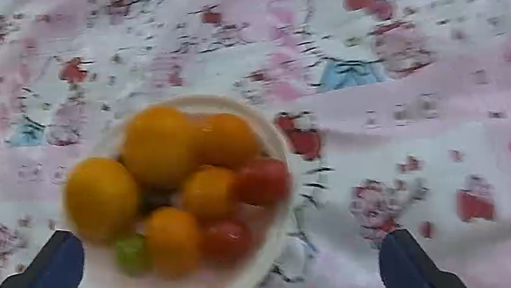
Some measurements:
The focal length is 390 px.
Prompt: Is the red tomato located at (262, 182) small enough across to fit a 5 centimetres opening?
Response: yes

